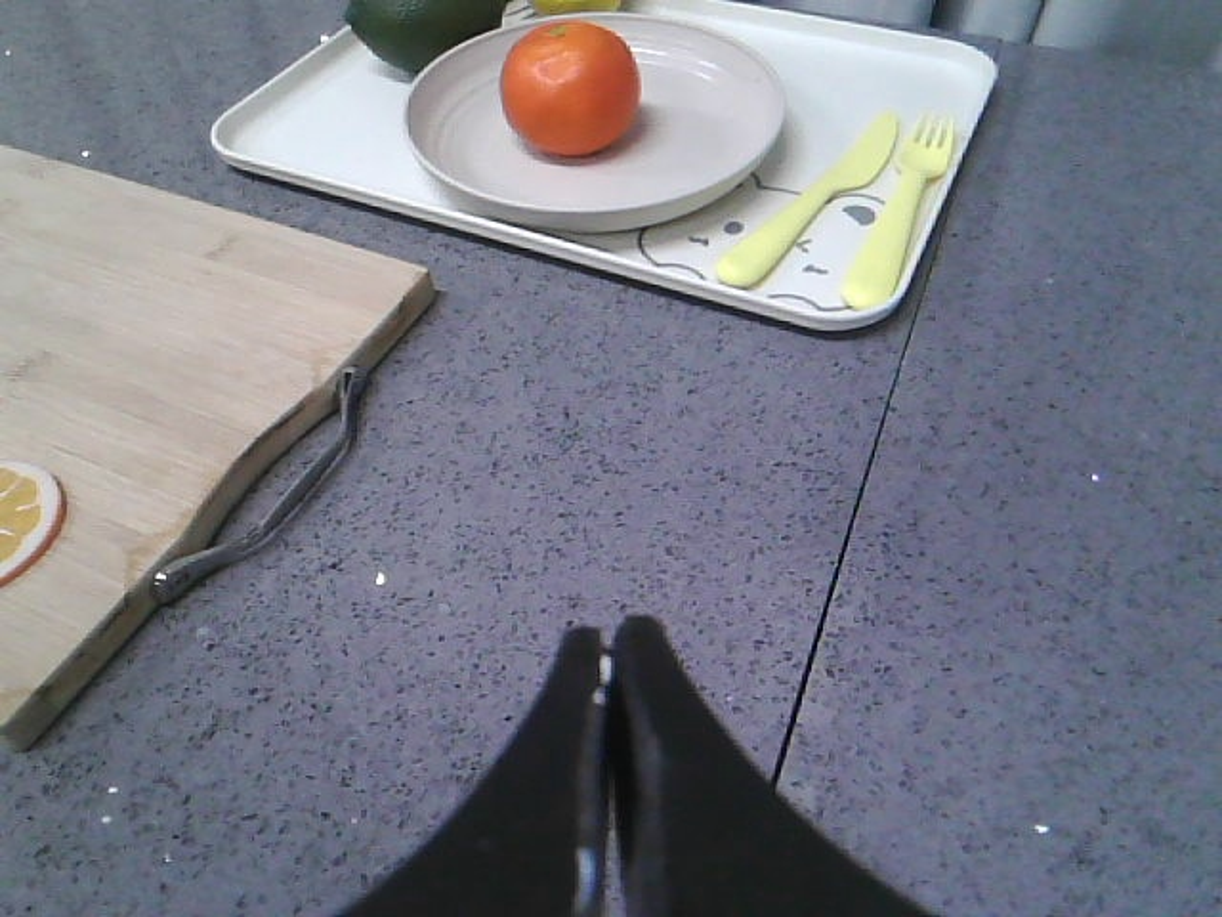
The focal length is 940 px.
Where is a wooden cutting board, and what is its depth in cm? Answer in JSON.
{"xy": [180, 333], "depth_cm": 39.9}
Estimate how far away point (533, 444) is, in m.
0.371
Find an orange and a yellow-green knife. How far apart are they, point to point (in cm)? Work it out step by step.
Orange: pixel (569, 77), depth ≈ 45.6 cm
Yellow-green knife: pixel (745, 266), depth ≈ 42.6 cm
Gap in the image plane ≈ 12.6 cm
Depth gap = 45.6 - 42.6 = 3.0 cm
Total distance = sqrt(gap in the image plane^2 + depth gap^2) = sqrt(12.6^2 + 3.0^2) = 13.0 cm
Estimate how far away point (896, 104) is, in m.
0.527
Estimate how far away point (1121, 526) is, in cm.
33.7
